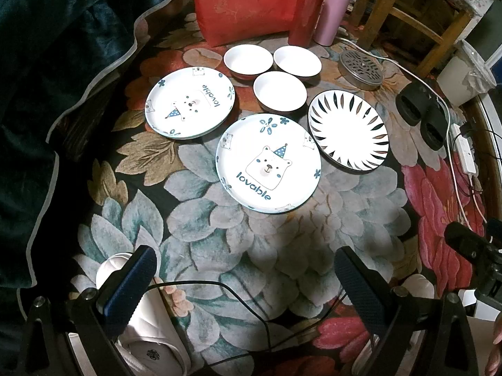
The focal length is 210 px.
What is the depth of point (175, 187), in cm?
37.6
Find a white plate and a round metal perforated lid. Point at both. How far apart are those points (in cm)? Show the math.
White plate: pixel (268, 163), depth: about 38.9 cm
Round metal perforated lid: pixel (357, 67), depth: about 45.1 cm
Gap in the image plane: about 37.5 cm
Depth gap = 45.1 - 38.9 = 6.2 cm
Distance = sqrt(gap in the image plane^2 + depth gap^2) = sqrt(37.5^2 + 6.2^2) = 38.0 cm
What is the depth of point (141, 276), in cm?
9.3
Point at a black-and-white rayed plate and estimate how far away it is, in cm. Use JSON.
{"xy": [347, 128], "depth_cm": 42.8}
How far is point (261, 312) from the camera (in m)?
0.323
